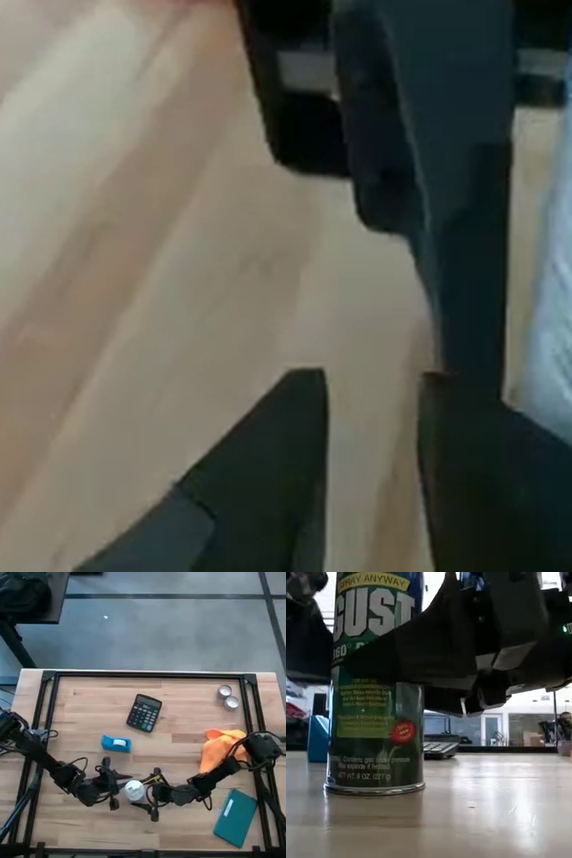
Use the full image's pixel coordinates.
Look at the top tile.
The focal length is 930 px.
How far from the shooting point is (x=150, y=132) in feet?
1.07

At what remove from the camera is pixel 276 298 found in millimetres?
260

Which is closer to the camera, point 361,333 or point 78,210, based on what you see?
point 361,333

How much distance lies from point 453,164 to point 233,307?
0.13m

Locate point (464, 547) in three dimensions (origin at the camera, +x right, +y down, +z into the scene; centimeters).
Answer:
(1.7, 2.4, 8.7)

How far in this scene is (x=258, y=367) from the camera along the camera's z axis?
0.24 meters

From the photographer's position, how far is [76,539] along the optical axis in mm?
206

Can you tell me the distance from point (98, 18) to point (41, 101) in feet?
0.23

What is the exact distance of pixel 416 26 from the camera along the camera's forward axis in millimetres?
147

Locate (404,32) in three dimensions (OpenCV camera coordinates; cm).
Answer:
(1.9, -4.0, 14.6)

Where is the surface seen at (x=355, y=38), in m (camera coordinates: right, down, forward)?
(0.011, -0.041, 0.152)

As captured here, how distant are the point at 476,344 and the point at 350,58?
5.2 cm

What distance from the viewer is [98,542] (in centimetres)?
20.6

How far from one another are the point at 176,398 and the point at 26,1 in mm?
251

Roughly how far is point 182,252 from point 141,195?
33 mm

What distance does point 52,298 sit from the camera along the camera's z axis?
0.26m

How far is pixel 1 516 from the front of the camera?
21.1 centimetres

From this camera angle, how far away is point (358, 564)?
199mm

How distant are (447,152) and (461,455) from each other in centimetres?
6.7
